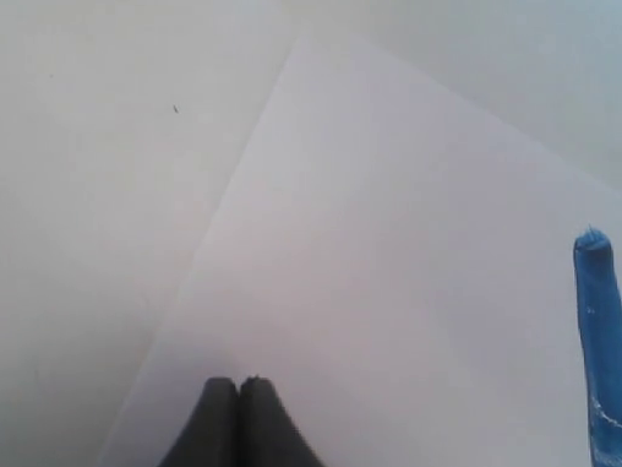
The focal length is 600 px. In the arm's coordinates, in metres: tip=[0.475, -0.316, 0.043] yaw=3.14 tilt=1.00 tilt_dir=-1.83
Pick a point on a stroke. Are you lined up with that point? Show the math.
Stroke: pixel (603, 364)
Spot straight below the gripper: (223, 436)
Error right in the picture ≈ 0.116 m
Error up in the picture ≈ 0.034 m
Picture right, in the arm's axes = (cos(yaw), sin(yaw)) = (cos(3.14), sin(3.14)) = (-1.000, 0.002)
Picture up, in the arm's axes = (-sin(yaw), cos(yaw)) = (-0.002, -1.000)
Move = error right × picture right + error up × picture up = 0.116 × (-1.000, 0.002) + 0.034 × (-0.002, -1.000) = (-0.116, -0.034) m
New position = tip + move = (0.475, -0.316) + (-0.116, -0.034) = (0.359, -0.350) m
Length of the move = √((-0.116)² + (-0.034)²) = 0.121 m
Lined up (within 0.02 m)? 0.121 ≥ 0.02, so no
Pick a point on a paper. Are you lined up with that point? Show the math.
Paper: pixel (392, 303)
Spot straight below the gripper: (223, 436)
Error right in the picture ≈ 0.049 m
Error up in the picture ≈ 0.042 m
Picture right, in the arm's axes = (cos(yaw), sin(yaw)) = (cos(3.14), sin(3.14)) = (-1.000, 0.002)
Picture up, in the arm's axes = (-sin(yaw), cos(yaw)) = (-0.002, -1.000)
Move = error right × picture right + error up × picture up = 0.049 × (-1.000, 0.002) + 0.042 × (-0.002, -1.000) = (-0.049, -0.042) m
New position = tip + move = (0.475, -0.316) + (-0.049, -0.042) = (0.426, -0.358) m
Length of the move = √((-0.049)² + (-0.042)²) = 0.065 m
Lined up (within 0.02 m)? 0.065 ≥ 0.02, so no
